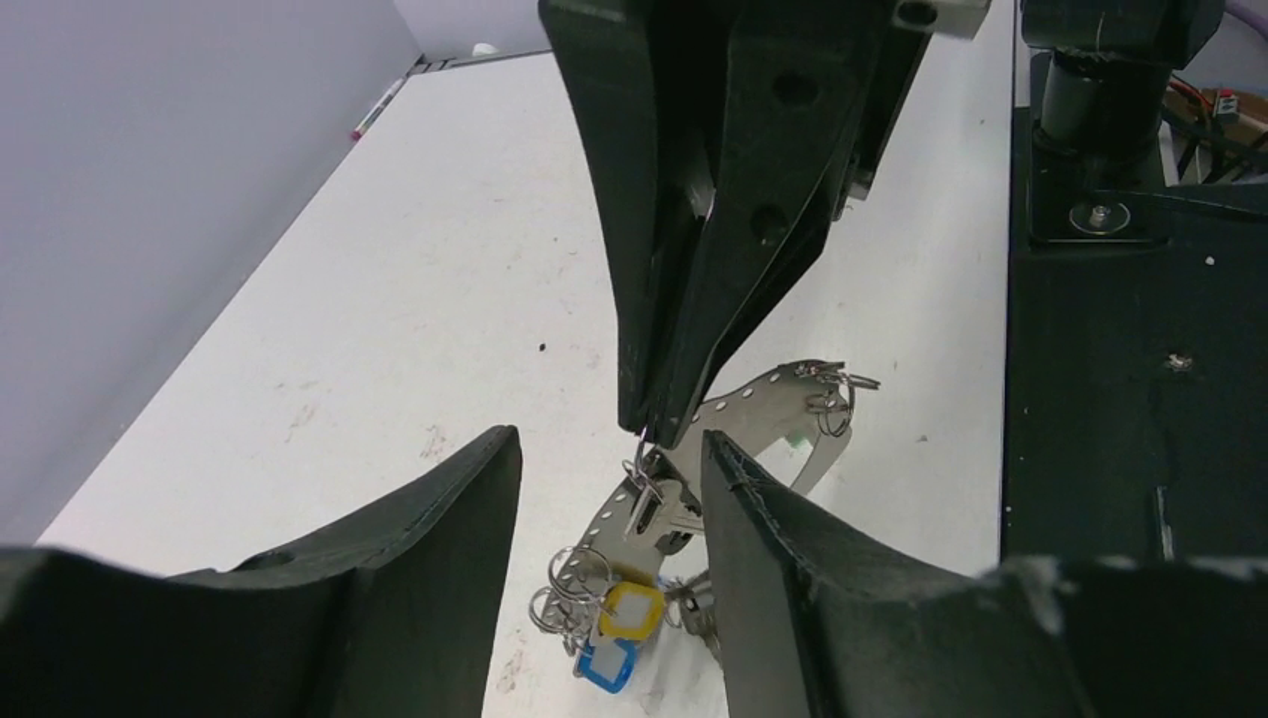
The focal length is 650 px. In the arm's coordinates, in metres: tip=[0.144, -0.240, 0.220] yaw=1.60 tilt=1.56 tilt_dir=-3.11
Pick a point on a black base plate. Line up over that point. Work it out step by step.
Black base plate: at (1137, 374)
Going straight down, the gripper lands at: (754, 667)
Gap right in the image ≈ 0.212 m
Gap up in the image ≈ 0.125 m
Image right, in the arm's axes = (cos(yaw), sin(yaw)) = (cos(1.60), sin(1.60)) = (-0.029, 1.000)
Image up, in the arm's axes = (-sin(yaw), cos(yaw)) = (-1.000, -0.029)
Move = gap right × image right + gap up × image up = 0.212 × (-0.029, 1.000) + 0.125 × (-1.000, -0.029) = (-0.131, 0.208) m
Goal = tip + move = (0.144, -0.240) + (-0.131, 0.208) = (0.013, -0.032) m
Distance to move = √((-0.131)² + 0.208²) = 0.246 m
Lined up to begin with (within 0.02 m)? 0.246 ≥ 0.02, so no
